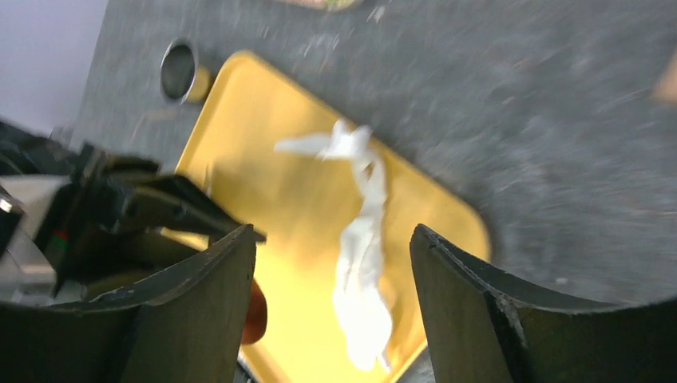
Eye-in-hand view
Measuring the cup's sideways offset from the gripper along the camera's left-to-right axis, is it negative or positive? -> negative
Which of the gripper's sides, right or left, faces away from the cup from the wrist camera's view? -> right
